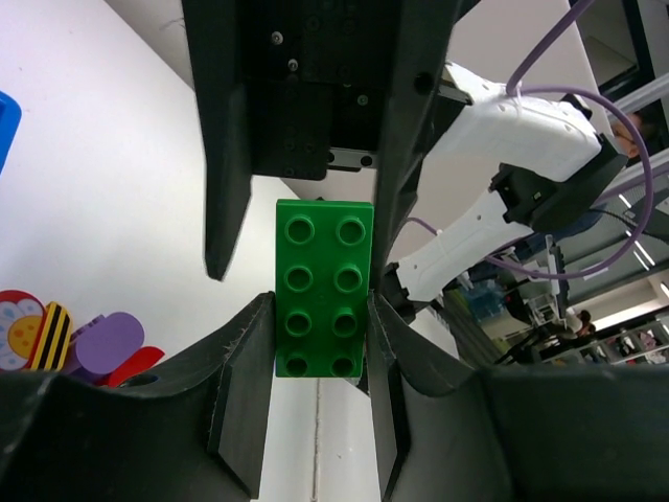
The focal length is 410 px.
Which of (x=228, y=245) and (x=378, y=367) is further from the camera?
(x=228, y=245)

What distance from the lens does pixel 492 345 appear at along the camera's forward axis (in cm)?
449.2

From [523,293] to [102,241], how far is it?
4.45m

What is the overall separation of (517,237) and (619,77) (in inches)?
150.88

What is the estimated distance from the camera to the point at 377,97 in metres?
0.19

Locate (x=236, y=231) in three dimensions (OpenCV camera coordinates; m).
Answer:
(-0.042, -0.008, 0.170)

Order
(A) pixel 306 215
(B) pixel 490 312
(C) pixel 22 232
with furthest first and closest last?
(B) pixel 490 312, (C) pixel 22 232, (A) pixel 306 215

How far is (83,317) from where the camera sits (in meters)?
0.35

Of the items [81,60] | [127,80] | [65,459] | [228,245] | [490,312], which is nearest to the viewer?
[65,459]

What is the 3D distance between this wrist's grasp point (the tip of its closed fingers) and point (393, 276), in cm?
47.9

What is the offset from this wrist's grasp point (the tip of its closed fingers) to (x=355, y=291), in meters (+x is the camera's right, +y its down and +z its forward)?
(0.013, -0.005, -0.010)

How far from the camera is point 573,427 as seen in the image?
0.101 feet

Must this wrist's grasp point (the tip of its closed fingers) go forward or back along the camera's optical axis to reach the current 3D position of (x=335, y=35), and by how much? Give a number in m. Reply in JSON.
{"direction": "forward", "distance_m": 0.021}

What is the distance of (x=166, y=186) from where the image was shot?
51.9cm

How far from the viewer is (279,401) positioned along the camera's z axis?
1.656 feet

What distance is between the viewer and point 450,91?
0.29 metres

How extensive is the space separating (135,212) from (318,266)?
39.2 cm

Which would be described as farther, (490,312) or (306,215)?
(490,312)

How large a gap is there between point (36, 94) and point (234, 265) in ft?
0.93

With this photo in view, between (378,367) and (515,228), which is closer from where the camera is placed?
(378,367)

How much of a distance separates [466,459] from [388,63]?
0.16 meters

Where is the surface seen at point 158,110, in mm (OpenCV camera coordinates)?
(-257, -201, 579)

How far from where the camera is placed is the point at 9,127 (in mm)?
288

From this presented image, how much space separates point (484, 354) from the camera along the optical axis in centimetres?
409.3

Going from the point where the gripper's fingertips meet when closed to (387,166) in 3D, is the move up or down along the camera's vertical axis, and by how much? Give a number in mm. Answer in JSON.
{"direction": "up", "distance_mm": 50}

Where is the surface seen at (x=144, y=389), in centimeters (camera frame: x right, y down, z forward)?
(-3.0, 2.1, 6.3)

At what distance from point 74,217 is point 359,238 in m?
0.37
